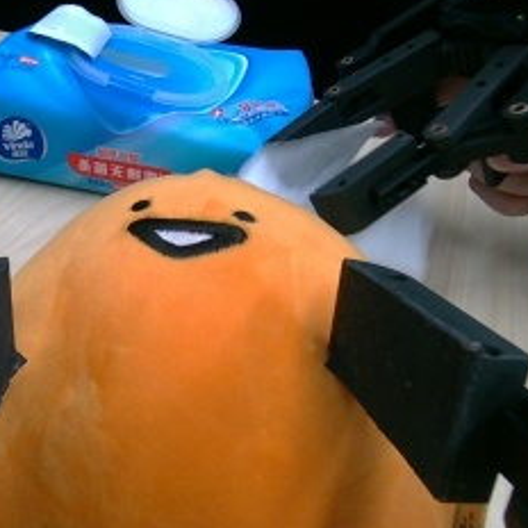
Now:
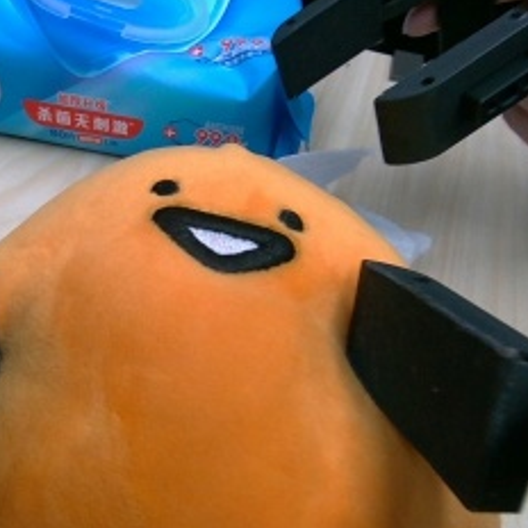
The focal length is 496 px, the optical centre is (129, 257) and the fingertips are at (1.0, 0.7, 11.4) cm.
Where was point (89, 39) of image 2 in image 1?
[125, 103]
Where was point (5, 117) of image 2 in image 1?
[50, 168]
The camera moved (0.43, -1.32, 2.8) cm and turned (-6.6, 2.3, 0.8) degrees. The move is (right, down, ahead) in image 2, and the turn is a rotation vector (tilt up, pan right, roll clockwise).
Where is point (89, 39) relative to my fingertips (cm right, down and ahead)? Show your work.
Match in image 1: (125, 103)
Lens distortion: small
Corrected for the turn = (125, 103) rotated by (6.6, -2.3, -0.8) degrees = (102, 38)
Shift in x = 102 − 89 = 13 px
Pixels from centre = 102 − 129 = -27 px
Depth = (focal length × move right − pixels from centre × move ahead) ÷ shift = (496 × 0.43 − (-27) × 2.8) ÷ 13 = (213.28 − (-75.6)) ÷ 13 = 288.88 ÷ 13 = 22.2 cm
Right of the camera = (x − centre x) × depth ÷ focal length = (89 − 129) × 22.2 ÷ 496 = -1.8 cm
Down from the camera = (y − centre y) × depth ÷ focal length = (39 − 257) × 22.2 ÷ 496 = -9.8 cm
Offset = (right, down, depth) − fingertips = (-1.8, -9.8, 22.2) − (1.0, 0.7, 11.4) = (-2.8, -10.5, 10.8) cm
Would closing now pinch that exact spot? no
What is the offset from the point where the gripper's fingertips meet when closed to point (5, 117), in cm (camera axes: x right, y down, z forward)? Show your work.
Match in image 1: (50, 168)
Lens distortion: small
Corrected for the turn = (50, 168) rotated by (6.6, -2.3, -0.8) degrees = (25, 108)
Shift in x = 25 − 5 = 20 px
Pixels from centre = 25 − 129 = -104 px
Depth = (focal length × move right − pixels from centre × move ahead) ÷ shift = (496 × 0.43 − (-104) × 2.8) ÷ 20 = (213.28 − (-291.2)) ÷ 20 = 504.48 ÷ 20 = 25.2 cm
Right of the camera = (x − centre x) × depth ÷ focal length = (5 − 129) × 25.2 ÷ 496 = -6.3 cm
Down from the camera = (y − centre y) × depth ÷ focal length = (117 − 257) × 25.2 ÷ 496 = -7.1 cm
Offset = (right, down, depth) − fingertips = (-6.3, -7.1, 25.2) − (1.0, 0.7, 11.4) = (-7.3, -7.8, 13.8) cm
Would closing now pinch that exact spot? no
